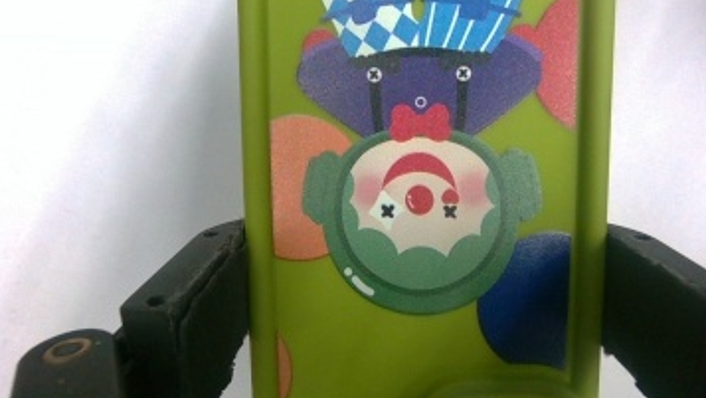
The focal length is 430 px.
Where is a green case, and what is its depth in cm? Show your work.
Pixel: (426, 84)
Endpoints: (246, 217), (604, 217)
Size in the image = 604 - 246 = 358 px
Real size ≈ 6.9 cm
Distance from the camera = focal length · real size / size in the image = 430 · 6.9 / 358 = 8.3 cm
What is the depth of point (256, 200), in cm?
8.3
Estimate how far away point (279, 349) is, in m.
0.086
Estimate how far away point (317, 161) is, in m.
0.082
